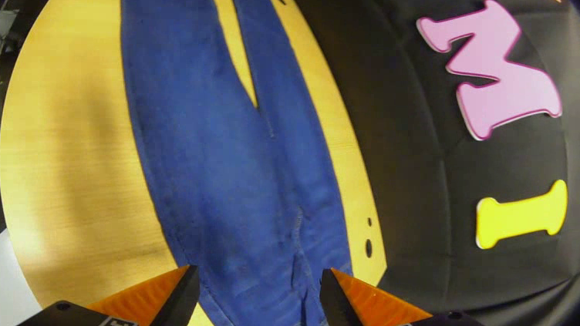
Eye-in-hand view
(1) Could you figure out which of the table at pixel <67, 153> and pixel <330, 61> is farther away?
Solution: pixel <330, 61>
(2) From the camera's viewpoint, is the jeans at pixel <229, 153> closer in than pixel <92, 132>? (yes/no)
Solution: no
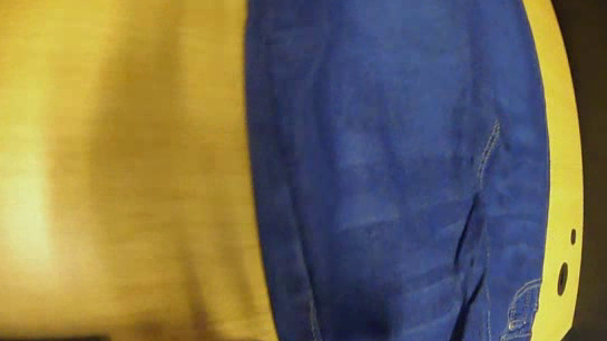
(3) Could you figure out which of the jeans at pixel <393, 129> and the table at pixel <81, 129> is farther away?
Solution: the jeans
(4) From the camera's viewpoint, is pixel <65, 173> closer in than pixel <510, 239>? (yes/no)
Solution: yes
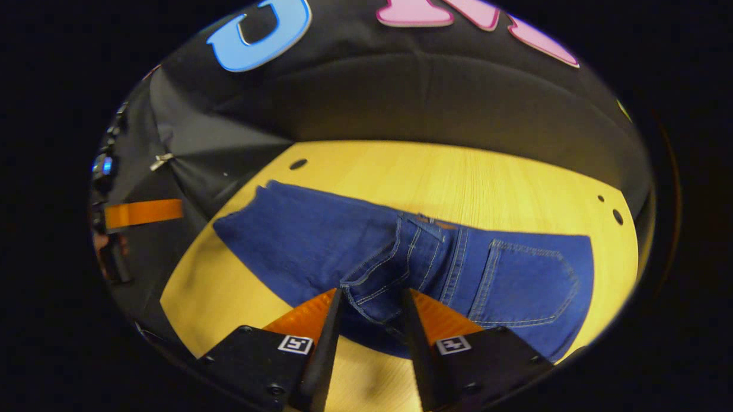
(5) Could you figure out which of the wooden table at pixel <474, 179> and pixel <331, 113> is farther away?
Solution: pixel <331, 113>
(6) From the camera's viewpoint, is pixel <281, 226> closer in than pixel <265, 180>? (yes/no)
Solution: yes
